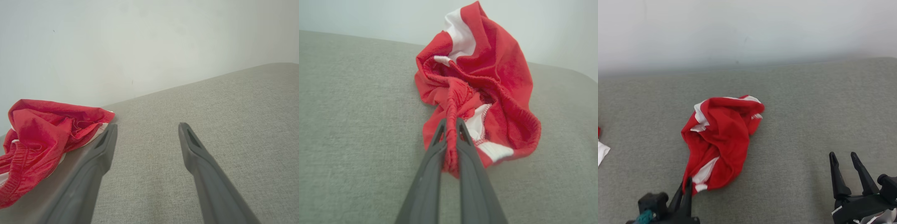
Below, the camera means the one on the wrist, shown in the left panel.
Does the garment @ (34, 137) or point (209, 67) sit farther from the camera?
point (209, 67)

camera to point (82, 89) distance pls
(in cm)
61.6

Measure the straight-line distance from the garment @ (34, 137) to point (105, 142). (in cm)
22.7

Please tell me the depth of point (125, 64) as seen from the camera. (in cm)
55.8

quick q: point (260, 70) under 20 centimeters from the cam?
nope

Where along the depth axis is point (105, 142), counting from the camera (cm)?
9.1

